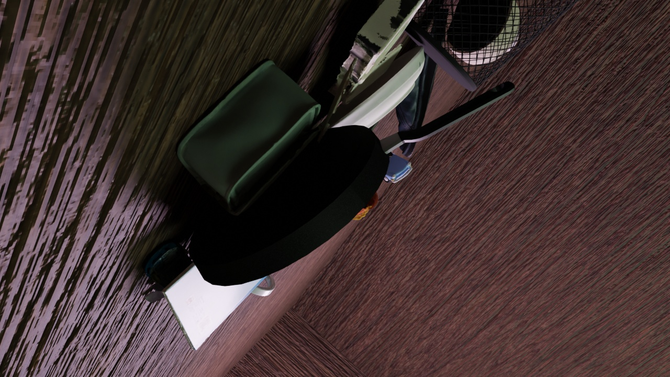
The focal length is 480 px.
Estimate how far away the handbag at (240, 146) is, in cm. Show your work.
Edge pixels: (201, 185), (299, 86)
True size parallel to the image plane ≈ 12.8 cm
Size in the image = sqrt((299 - 201)^2 + (185 - 86)^2) = 139 px
Depth = focal length * true size / size in the image = 480 * 12.8 / 139 = 44.2 cm
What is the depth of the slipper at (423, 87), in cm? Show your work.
Edge pixels: (433, 0), (405, 156)
True size parallel to the image plane ≈ 28.0 cm
Size in the image = sqrt((433 - 405)^2 + (156 - 0)^2) = 158 px
Depth = focal length * true size / size in the image = 480 * 28.0 / 158 = 85.1 cm
